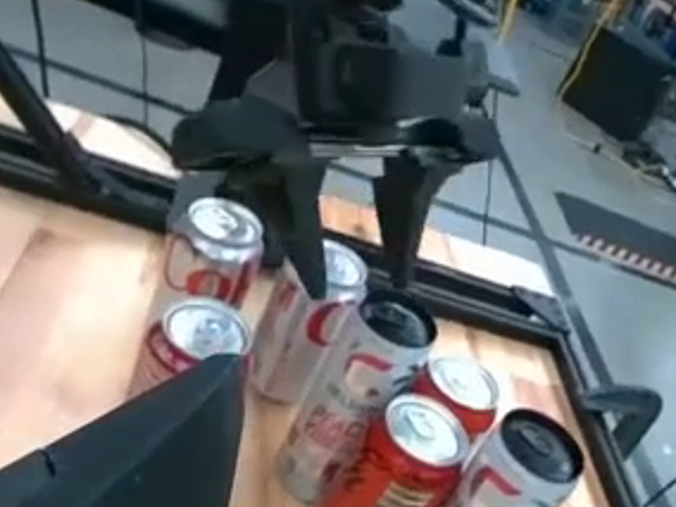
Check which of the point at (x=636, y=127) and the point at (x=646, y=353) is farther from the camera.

the point at (x=636, y=127)

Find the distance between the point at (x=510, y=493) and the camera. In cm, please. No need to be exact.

Depth: 43 centimeters.

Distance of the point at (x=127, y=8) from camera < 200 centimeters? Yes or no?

Yes.

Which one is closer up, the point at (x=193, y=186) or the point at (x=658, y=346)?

That's the point at (x=193, y=186).

